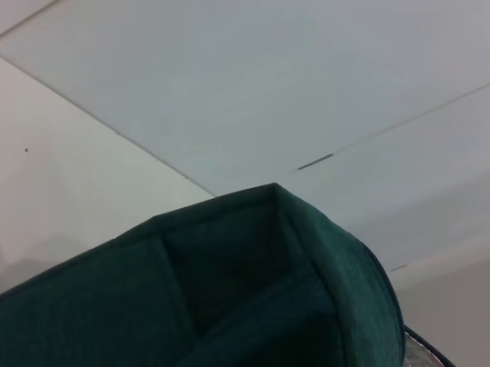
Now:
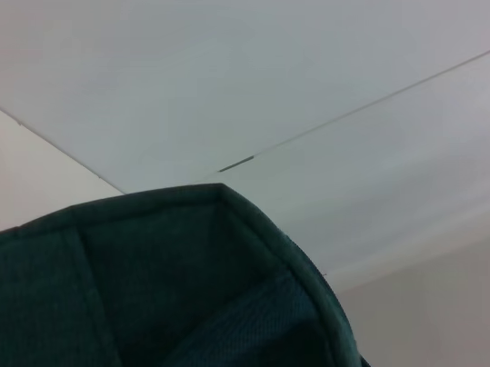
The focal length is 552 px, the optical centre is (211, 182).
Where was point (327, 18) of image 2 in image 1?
[407, 25]
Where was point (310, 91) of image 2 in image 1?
[389, 92]
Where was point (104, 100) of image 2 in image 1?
[191, 110]
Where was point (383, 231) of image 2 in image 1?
[466, 223]
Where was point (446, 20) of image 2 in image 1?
out of view
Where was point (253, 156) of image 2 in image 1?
[332, 154]
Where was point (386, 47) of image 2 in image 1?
[468, 48]
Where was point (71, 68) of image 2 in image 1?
[164, 84]
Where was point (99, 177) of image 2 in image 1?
[185, 177]
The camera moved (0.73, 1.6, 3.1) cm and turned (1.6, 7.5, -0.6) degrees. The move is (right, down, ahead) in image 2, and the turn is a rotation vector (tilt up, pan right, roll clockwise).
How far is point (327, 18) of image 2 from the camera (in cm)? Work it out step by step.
In image 1: (407, 25)
Lens distortion: small
Corrected for the turn = (407, 25) rotated by (-1.6, -7.5, 0.6) degrees = (329, 49)
Parallax in y = 49 - 18 = 31 px
Pixels from centre = 49 - 182 = -133 px
Depth = (focal length * move down - pixels from centre * move ahead) / parallax = (552 * 1.6 - (-133) * 3.1) / 31 = (883.2 - (-412.3)) / 31 = 1295.5 / 31 = 41.8 cm
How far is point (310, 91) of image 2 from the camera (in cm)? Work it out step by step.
In image 1: (389, 92)
Lens distortion: small
Corrected for the turn = (389, 92) rotated by (-1.6, -7.5, 0.6) degrees = (312, 112)
Parallax in y = 112 - 91 = 21 px
Pixels from centre = 112 - 182 = -70 px
Depth = (focal length * move down - pixels from centre * move ahead) / parallax = (552 * 1.6 - (-70) * 3.1) / 21 = (883.2 - (-217)) / 21 = 1100.2 / 21 = 52.4 cm
